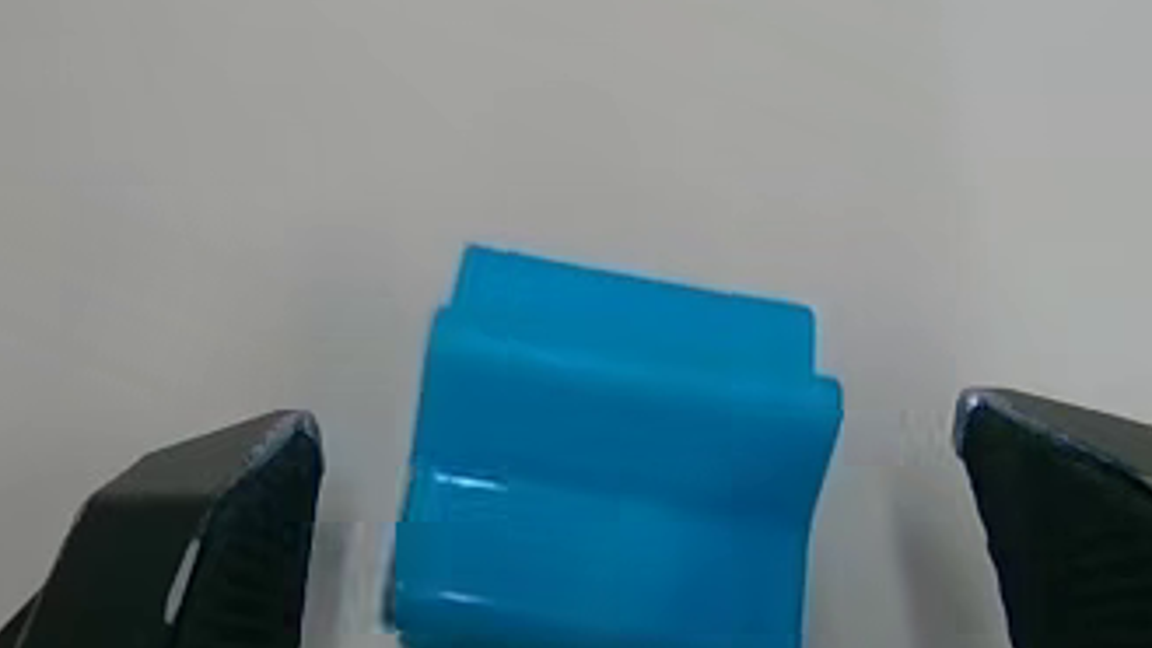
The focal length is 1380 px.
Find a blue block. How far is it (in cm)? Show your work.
Location: (621, 432)
Endpoints: (414, 445), (811, 513)
Size in the image = sqrt((811 - 414)^2 + (513 - 445)^2) = 403 px
Physical size ≈ 2.8 cm
Distance = focal length * physical size / size in the image = 1380 * 2.8 / 403 = 9.6 cm
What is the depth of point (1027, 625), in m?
0.097
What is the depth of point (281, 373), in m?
0.117
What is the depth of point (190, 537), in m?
0.073
